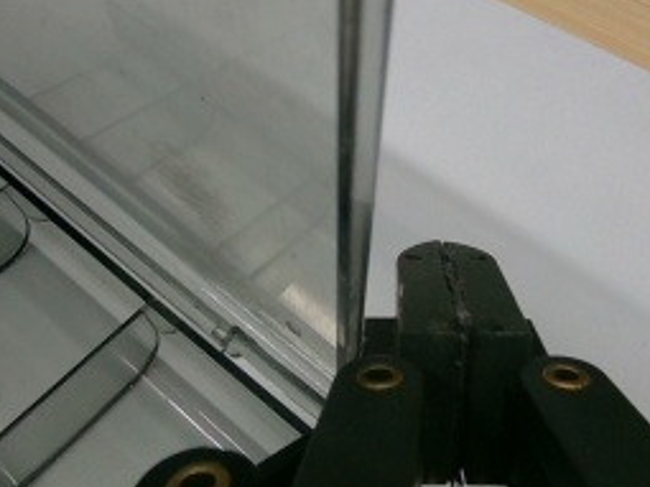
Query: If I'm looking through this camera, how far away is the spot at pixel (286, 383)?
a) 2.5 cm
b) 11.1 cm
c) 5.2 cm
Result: b)
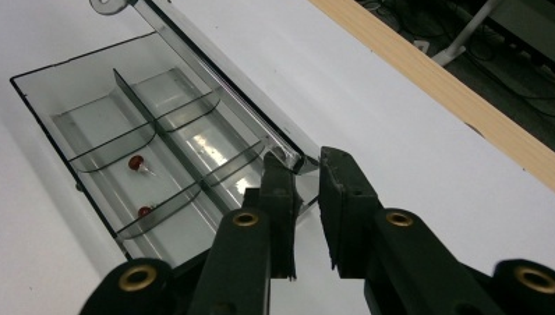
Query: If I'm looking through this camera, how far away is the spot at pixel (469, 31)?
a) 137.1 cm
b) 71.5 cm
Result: a)
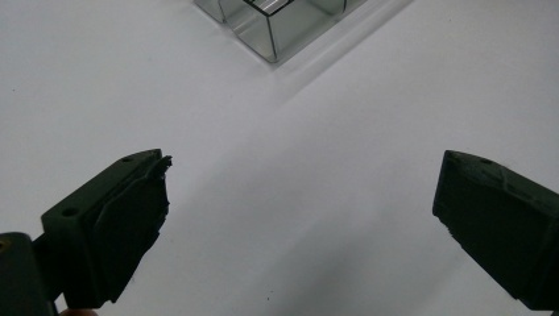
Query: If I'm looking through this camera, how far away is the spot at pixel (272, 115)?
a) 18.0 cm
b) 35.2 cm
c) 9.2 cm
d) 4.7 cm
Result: a)
